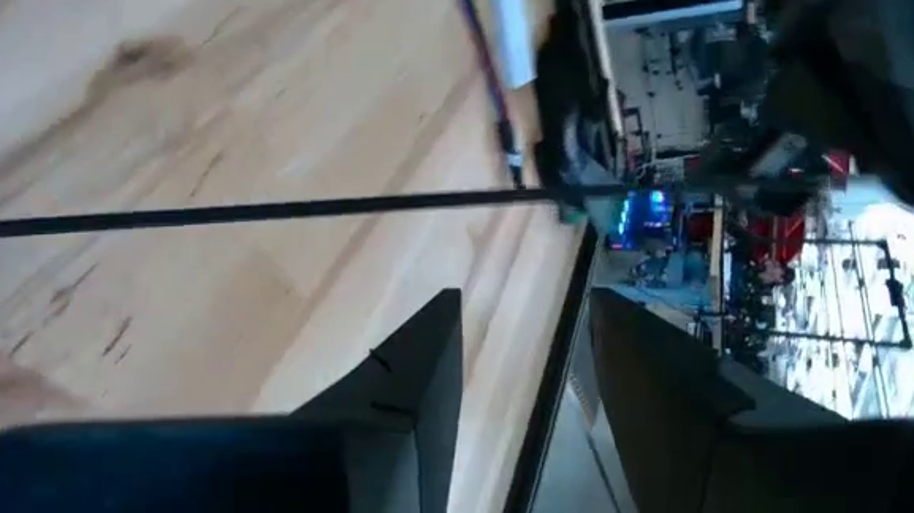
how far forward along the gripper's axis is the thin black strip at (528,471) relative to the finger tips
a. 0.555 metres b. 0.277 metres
b
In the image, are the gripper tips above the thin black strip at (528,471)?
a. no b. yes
b
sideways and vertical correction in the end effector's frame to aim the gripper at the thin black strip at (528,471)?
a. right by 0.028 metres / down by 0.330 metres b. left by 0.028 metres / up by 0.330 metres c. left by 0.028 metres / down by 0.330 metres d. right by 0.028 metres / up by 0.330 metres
a
